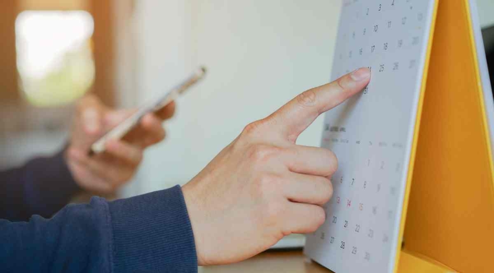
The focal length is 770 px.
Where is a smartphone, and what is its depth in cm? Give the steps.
Location: (146, 110)
Edges: (89, 152), (205, 69)
Apparent size = √((205 − 89)² + (152 − 69)²) = 143 px
Actual size ≈ 14.2 cm
Distance from the camera = focal length × actual size ÷ apparent size = 770 × 14.2 ÷ 143 = 76.5 cm
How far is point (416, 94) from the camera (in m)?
0.405
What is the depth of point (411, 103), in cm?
40.6
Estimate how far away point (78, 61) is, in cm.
93.5
